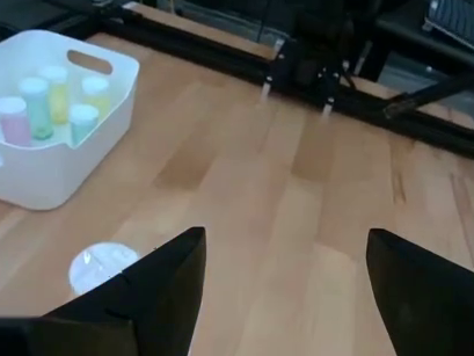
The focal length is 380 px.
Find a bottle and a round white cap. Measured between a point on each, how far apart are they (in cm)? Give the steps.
Bottle: at (34, 86), depth ≈ 37.6 cm
Round white cap: at (8, 104), depth ≈ 34.6 cm
Difference in the image plane ≈ 2.6 cm
Depth difference = 37.6 - 34.6 = 3.0 cm
Distance = √(difference in the image plane² + depth difference²) = √(2.6² + 3.0²) = 4.0 cm
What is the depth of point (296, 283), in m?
0.360
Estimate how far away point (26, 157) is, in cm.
29.9
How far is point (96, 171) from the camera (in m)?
0.406
